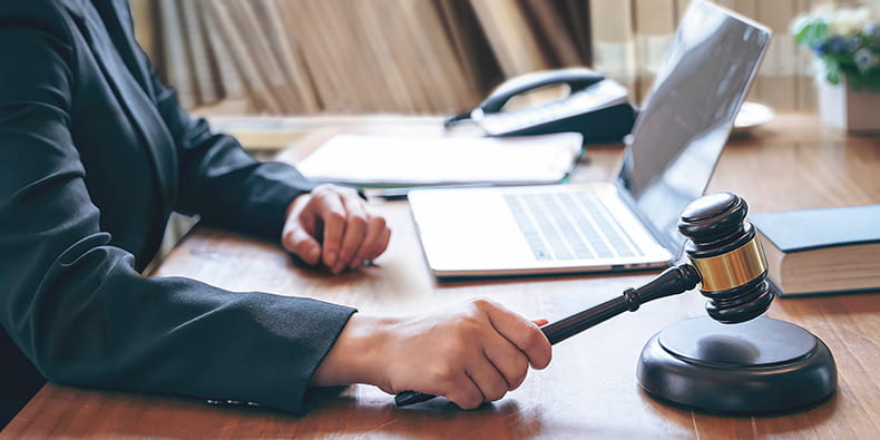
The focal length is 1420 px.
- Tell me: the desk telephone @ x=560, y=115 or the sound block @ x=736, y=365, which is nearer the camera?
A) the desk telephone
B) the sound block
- B)
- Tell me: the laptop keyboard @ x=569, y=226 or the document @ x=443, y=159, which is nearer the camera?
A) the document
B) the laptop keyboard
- B)
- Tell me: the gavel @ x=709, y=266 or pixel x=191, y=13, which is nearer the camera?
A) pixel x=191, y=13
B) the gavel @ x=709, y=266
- B)
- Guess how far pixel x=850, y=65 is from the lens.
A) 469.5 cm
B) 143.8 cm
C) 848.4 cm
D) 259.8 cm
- B)
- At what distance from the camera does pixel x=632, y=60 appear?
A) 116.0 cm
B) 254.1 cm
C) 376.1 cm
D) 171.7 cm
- D)
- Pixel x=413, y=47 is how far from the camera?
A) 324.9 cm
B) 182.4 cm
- B)
